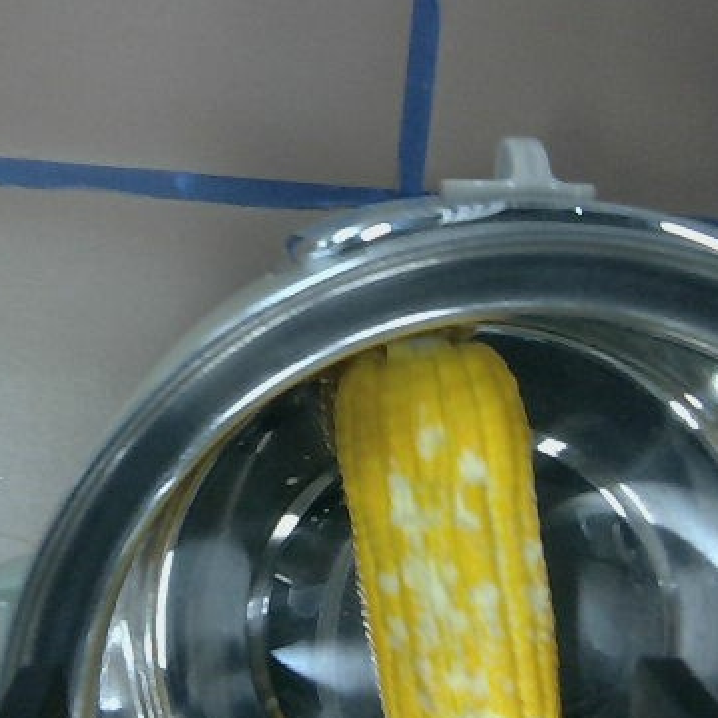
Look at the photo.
Give the up/down error between the gripper's forward axis and the corn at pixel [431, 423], measured in the wrist camera view. Report lengths in centimetres. Round it. Use signs: + is up.

3

does the tool need to go right to center on the corn

Yes.

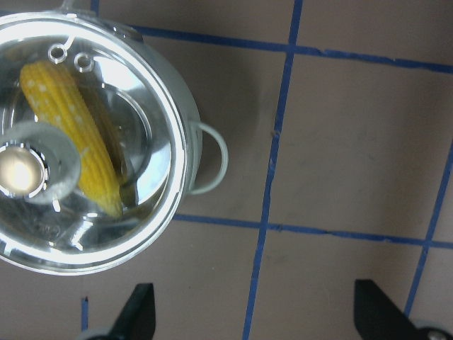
Give the up/down error between the gripper's forward axis and the lid, measured in the wrist camera view. Report lengths in centimetres. Round it. Positive means up.

5

does the tool need to go right to center on the lid

No.

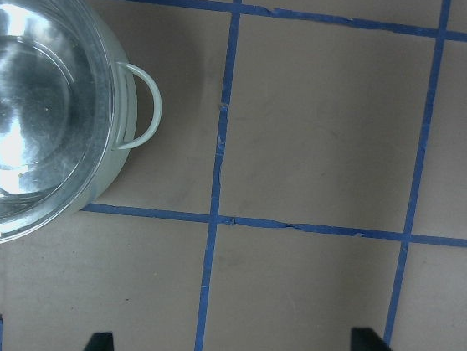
Give the up/down error between the gripper's forward axis and the lid, measured in the wrist camera view. Report lengths in centimetres. Round it. Positive means up.

14

does the tool need to go right to center on the lid

No.

